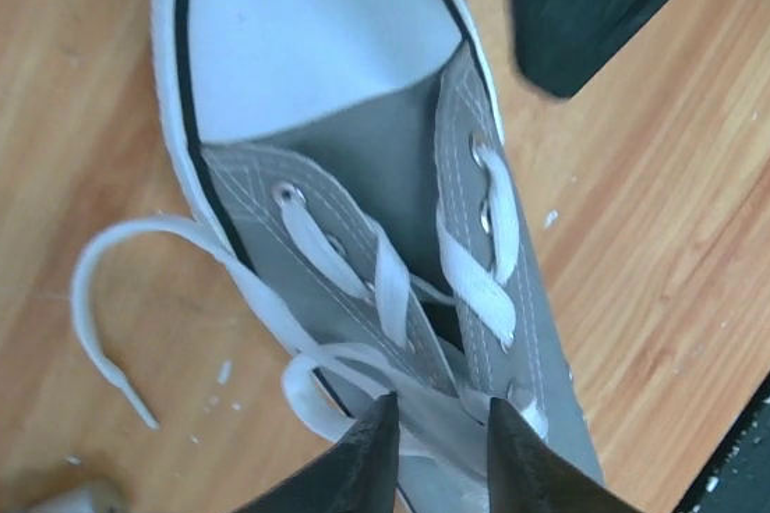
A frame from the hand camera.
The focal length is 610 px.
Sideways distance, fingertips to the shoe? Answer in a sentence.
Relative to the jaws, the side-to-side position of the shoe is 0.03 m left.

Project the fingertip-to-shoe vector onto the approach axis: how long is it? Answer in a sentence.
Moving straight along its axis, the tool tip reaches the level of the shoe after 0.05 m.

